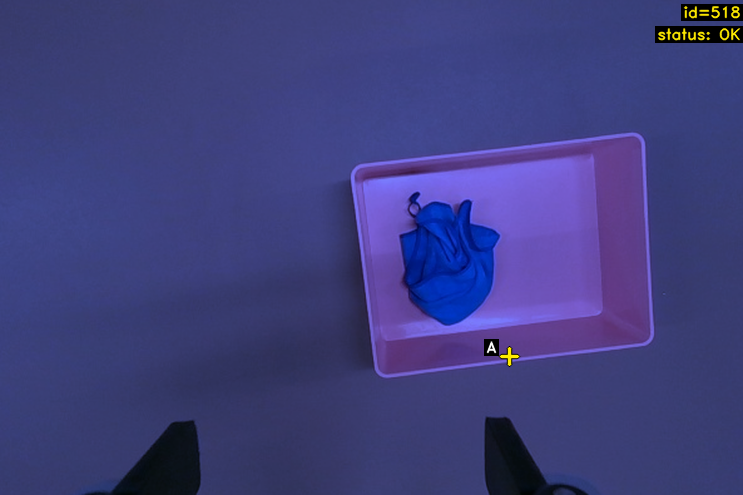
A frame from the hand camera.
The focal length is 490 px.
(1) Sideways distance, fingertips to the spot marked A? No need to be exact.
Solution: 173 mm right, more or less.
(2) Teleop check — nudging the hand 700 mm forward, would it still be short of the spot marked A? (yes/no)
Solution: No
